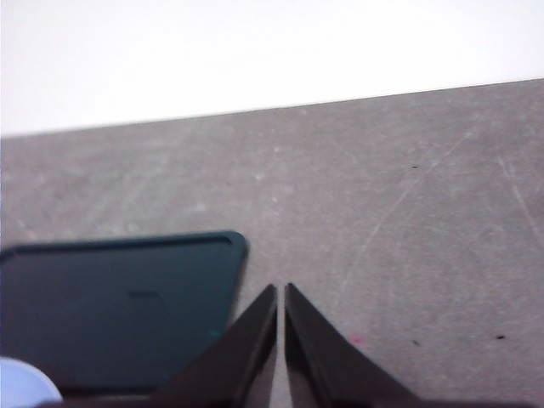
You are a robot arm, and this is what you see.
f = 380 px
Operator: what depth is the point at (320, 35) at
Robot: approx. 65.3 cm
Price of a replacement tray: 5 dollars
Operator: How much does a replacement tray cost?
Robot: 5 dollars
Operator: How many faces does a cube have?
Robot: A cube has six faces.
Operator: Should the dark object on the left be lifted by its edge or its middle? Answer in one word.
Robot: Edge
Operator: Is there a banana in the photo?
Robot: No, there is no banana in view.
Operator: Out of the point near (26, 386) and the point at (464, 218), which is closer in?
Robot: the point near (26, 386)
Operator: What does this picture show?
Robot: A dark, shallow tray-like object and part of a pale rounded object sit on a scuffed grey-brown surface, with dark gripper fingers at the bottom edge.
